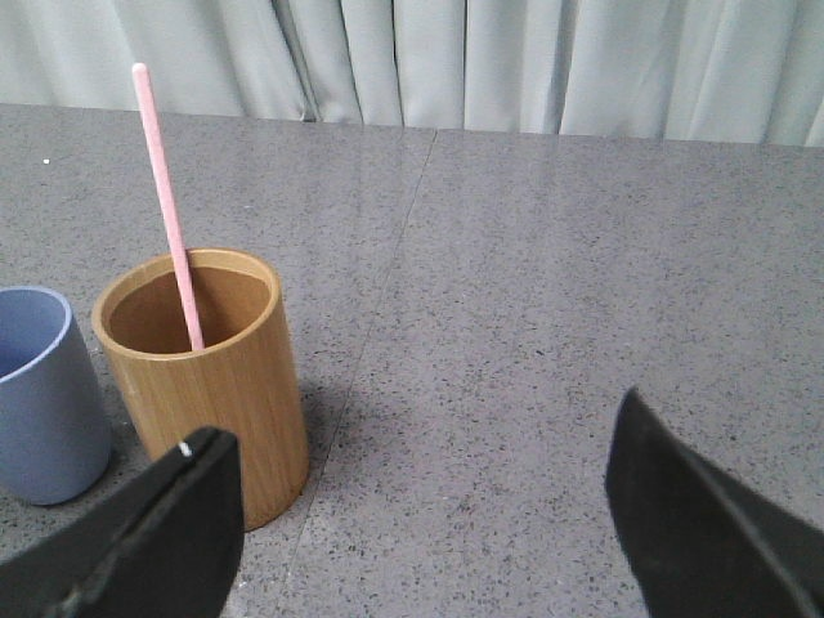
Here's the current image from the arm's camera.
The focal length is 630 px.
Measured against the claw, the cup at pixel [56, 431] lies left.
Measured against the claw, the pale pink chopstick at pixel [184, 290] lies left.
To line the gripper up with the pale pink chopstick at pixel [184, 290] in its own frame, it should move 11.2 centimetres to the left and 3.5 centimetres down.
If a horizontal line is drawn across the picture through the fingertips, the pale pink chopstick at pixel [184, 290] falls above it.
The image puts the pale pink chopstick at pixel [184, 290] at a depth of 30.8 centimetres.
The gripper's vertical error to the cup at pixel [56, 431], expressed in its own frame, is 10.7 centimetres down.
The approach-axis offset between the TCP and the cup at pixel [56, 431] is 17.7 centimetres.
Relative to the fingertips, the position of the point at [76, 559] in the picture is lower.
